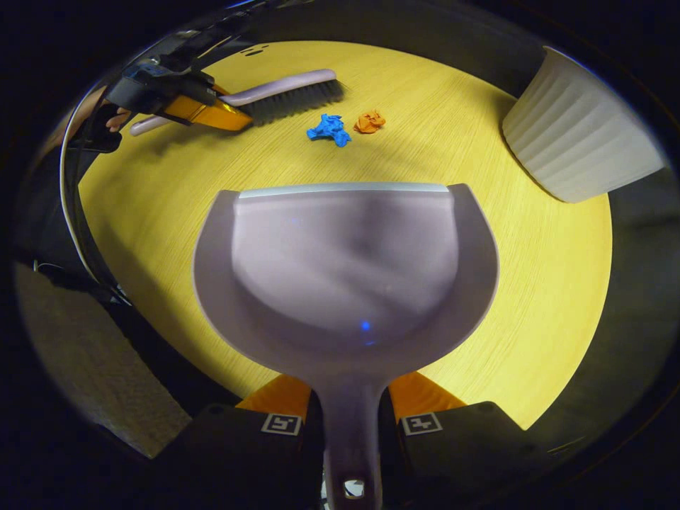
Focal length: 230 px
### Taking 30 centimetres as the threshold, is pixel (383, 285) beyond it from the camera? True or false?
false

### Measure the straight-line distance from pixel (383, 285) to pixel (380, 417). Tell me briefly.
Estimated: 10.6 centimetres.

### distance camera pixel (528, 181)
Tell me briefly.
Roughly 21.3 centimetres.

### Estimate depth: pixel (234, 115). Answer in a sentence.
I'd say 19.7 centimetres.

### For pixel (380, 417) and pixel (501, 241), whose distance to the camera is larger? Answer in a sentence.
Pixel (501, 241) is further away.

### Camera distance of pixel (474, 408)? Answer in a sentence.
I'd estimate 5.9 centimetres.

